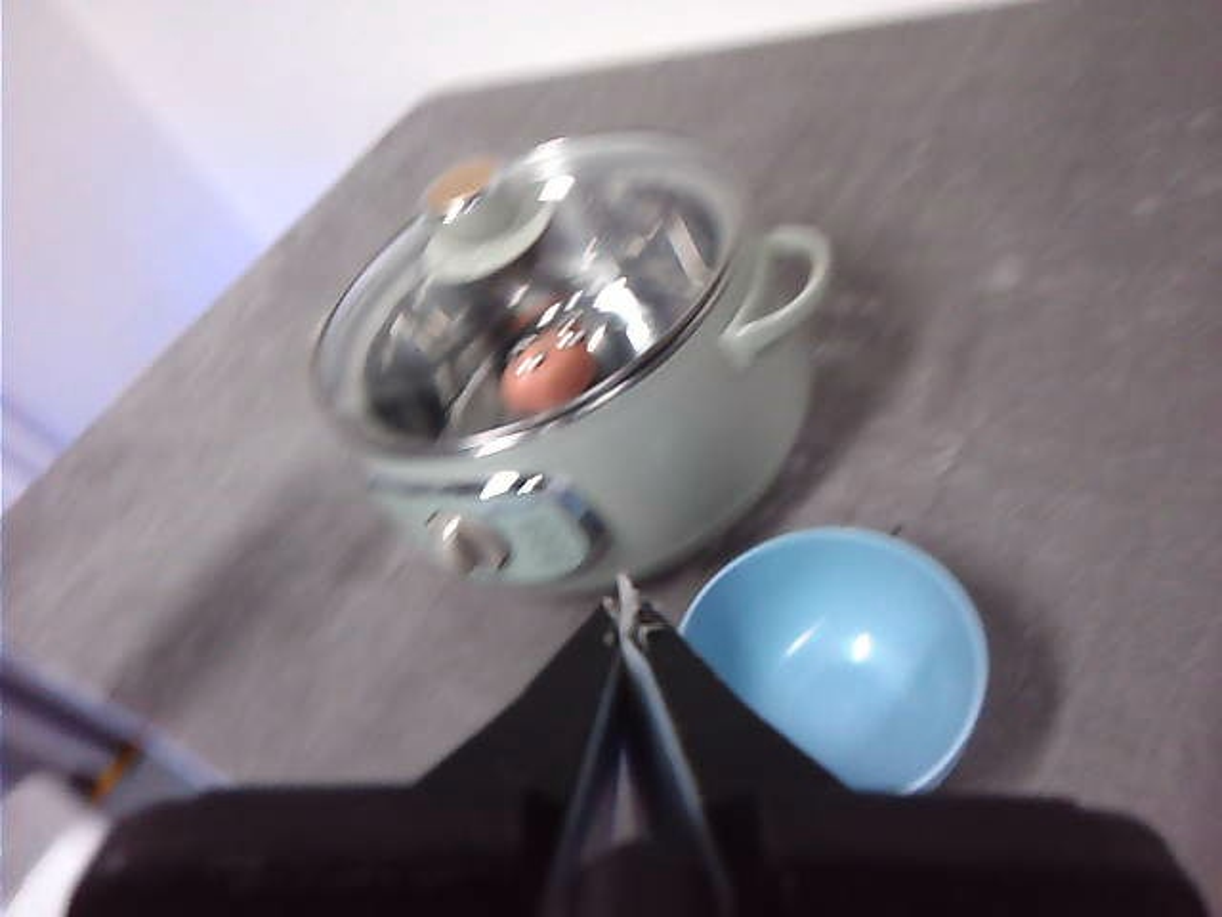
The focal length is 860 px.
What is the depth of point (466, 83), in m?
1.053
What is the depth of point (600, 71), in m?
0.918
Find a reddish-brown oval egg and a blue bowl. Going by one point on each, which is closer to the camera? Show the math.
Reddish-brown oval egg: pixel (548, 373), depth ≈ 46.9 cm
Blue bowl: pixel (842, 631), depth ≈ 38.1 cm
Compare the depths: 38.1 < 46.9
Answer: blue bowl
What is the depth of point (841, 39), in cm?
75.5
